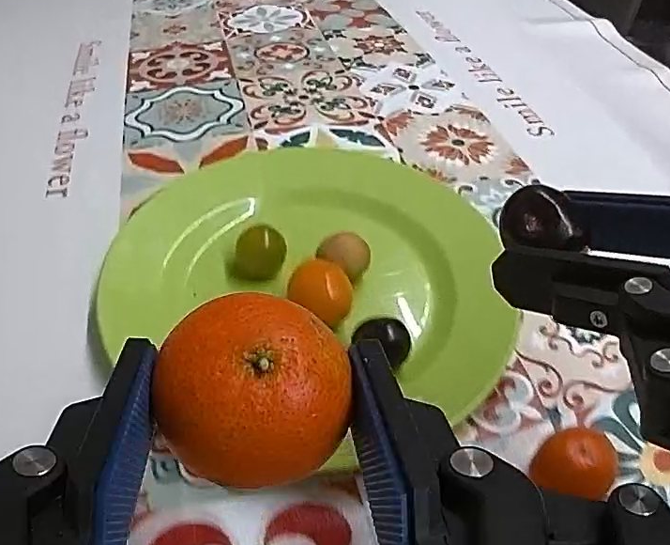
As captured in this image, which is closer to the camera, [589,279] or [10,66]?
[589,279]

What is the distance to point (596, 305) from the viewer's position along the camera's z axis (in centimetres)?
12.9

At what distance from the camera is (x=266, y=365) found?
100mm

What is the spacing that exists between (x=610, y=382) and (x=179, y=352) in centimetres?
25.2

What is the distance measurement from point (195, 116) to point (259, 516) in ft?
1.050

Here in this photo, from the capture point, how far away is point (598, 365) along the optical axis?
0.944ft

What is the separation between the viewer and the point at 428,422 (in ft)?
0.306

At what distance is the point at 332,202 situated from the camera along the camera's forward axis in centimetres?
35.6

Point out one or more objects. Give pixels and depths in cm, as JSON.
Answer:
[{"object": "green plate", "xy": [184, 282], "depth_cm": 30.4}, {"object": "green fruit", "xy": [260, 252], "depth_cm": 30.2}]

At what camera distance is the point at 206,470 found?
0.101 meters

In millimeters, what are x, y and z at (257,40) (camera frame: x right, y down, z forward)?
(-74, -232, 543)

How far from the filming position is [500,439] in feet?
0.842

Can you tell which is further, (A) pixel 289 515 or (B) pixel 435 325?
(B) pixel 435 325

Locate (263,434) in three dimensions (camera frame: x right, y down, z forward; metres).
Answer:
(-0.012, 0.028, 0.097)

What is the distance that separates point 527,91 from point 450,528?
0.493 metres

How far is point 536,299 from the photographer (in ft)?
0.495

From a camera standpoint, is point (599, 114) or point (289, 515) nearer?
point (289, 515)

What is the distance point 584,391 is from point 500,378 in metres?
0.057
